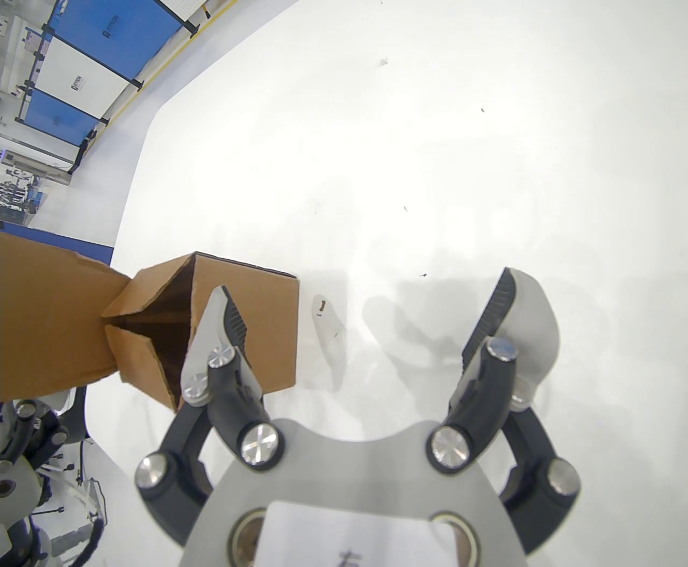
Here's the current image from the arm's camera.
* **depth of point (387, 125) (inches):** 7.7
* **depth at point (303, 16) (inches):** 11.4
* **distance camera to point (233, 62) (inches):** 14.1
* **depth at point (346, 286) (inches):** 7.2
